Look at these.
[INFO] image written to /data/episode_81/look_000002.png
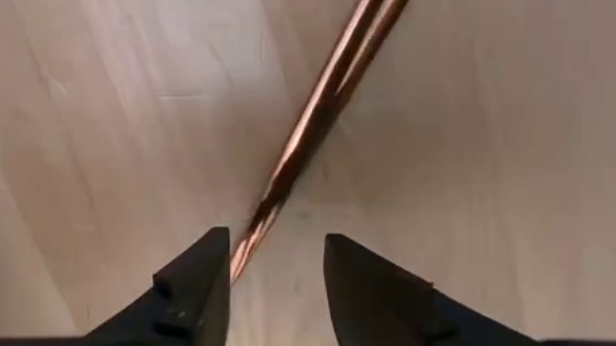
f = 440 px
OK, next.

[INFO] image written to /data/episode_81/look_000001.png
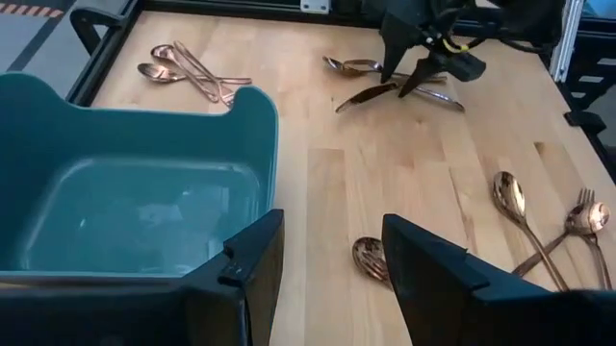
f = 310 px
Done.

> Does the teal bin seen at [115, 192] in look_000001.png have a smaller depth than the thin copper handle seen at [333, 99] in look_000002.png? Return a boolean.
false
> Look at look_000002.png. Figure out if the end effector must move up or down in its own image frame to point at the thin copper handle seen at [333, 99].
up
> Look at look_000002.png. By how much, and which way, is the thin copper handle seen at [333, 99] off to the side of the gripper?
0.5 in right
